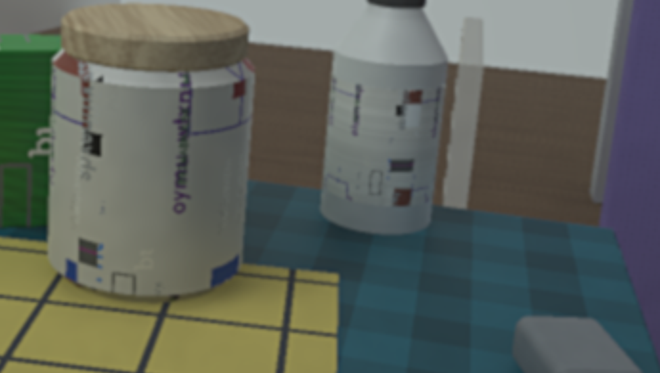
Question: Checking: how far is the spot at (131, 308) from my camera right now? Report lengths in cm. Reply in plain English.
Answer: The estimated depth of the spot at (131, 308) from the camera is 45 cm.

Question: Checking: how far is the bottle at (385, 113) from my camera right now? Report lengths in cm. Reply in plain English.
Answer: The estimated depth of the bottle at (385, 113) from the camera is 54 cm.

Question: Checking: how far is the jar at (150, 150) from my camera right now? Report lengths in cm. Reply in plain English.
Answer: The estimated depth of the jar at (150, 150) from the camera is 43 cm.

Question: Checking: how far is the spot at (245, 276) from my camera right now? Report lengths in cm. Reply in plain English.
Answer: The estimated depth of the spot at (245, 276) from the camera is 49 cm.

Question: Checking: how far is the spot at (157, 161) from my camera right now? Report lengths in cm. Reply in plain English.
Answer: The estimated depth of the spot at (157, 161) from the camera is 43 cm.

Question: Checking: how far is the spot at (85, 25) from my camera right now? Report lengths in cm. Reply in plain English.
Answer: The estimated depth of the spot at (85, 25) from the camera is 42 cm.

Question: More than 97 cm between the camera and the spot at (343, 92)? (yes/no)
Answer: no

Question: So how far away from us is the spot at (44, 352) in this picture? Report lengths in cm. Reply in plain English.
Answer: The spot at (44, 352) lies at roughly 40 cm from the camera.

